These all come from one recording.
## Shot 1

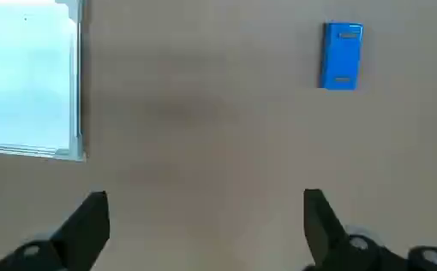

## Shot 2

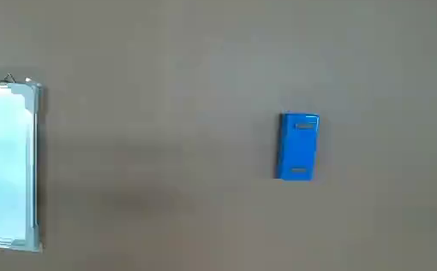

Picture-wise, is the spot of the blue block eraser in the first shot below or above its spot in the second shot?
Above.

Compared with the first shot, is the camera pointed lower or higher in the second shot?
Higher.

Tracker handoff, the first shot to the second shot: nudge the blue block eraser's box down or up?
Down.

